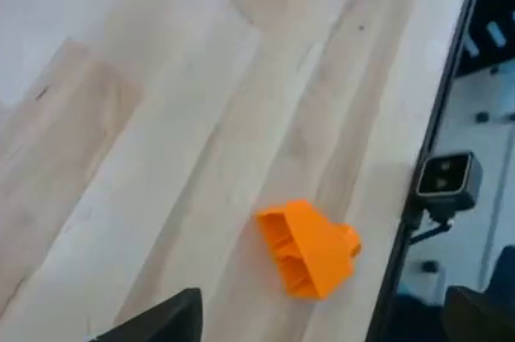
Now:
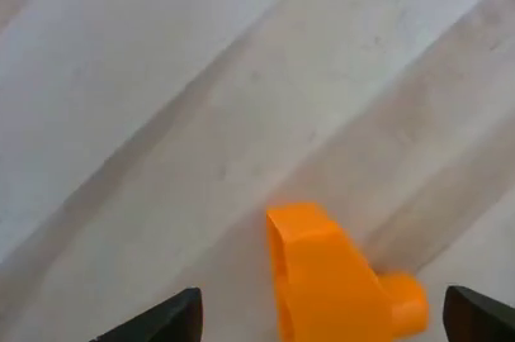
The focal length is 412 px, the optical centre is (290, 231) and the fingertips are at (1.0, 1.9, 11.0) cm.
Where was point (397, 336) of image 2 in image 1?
[351, 256]
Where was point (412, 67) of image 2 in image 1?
[292, 123]
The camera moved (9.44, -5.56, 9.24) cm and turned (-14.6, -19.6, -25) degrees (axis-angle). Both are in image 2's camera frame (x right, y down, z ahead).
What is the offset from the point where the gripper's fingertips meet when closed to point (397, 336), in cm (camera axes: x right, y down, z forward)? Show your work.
Same point in image 1: (351, 256)
Lens distortion: small
Without the rotation = (351, 256) rotated by (14.6, 19.6, 25) degrees = (511, 209)
Shift in y = 209 - 336 = -127 px
Pixels from centre = 209 - 231 = -22 px
Depth = (focal length * move down - pixels from centre * move ahead) / shift = (412 * (-5.56) - (-22) * 9.24) / (-127) = (-2290.72 - (-203.28)) / (-127) = -2087.44 / (-127) = 16.4 cm
Right of the camera = (x - centre x) * depth / focal length = (397 - 290) * 16.4 / 412 = 4.3 cm
Down from the camera = (y - centre y) * depth / focal length = (336 - 231) * 16.4 / 412 = 4.2 cm
Offset = (right, down, depth) - fingertips = (4.3, 4.2, 16.4) - (1.0, 1.9, 11.0) = (3.3, 2.3, 5.4) cm
Between the fingers? no
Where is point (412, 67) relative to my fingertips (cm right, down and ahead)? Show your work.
Same point in image 1: (292, 123)
Lens distortion: small
Without the rotation = (292, 123) rotated by (14.6, 19.6, 25) degrees = (526, 35)
Shift in x = 526 - 412 = 114 px
Pixels from centre = 526 - 290 = 236 px
Depth = (focal length * move right - pixels from centre * move ahead) / shift = (412 * 9.44 - 236 * 9.24) / 114 = (3889.28 - 2180.64) / 114 = 1708.64 / 114 = 15.0 cm
Right of the camera = (x - centre x) * depth / focal length = (412 - 290) * 15.0 / 412 = 4.4 cm
Down from the camera = (y - centre y) * depth / focal length = (67 - 231) * 15.0 / 412 = -6.0 cm
Offset = (right, down, depth) - fingertips = (4.4, -6.0, 15.0) - (1.0, 1.9, 11.0) = (3.4, -7.9, 4.0) cm
Between the fingers? no
